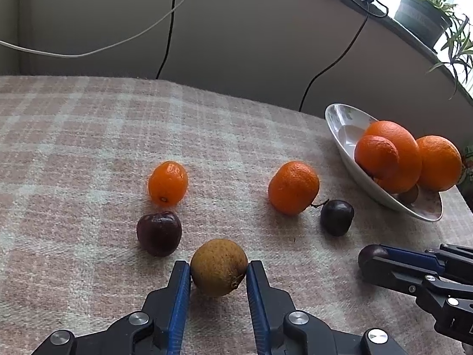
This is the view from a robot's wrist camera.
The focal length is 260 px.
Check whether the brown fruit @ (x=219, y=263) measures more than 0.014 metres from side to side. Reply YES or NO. YES
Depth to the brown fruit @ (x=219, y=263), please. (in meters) 0.116 metres
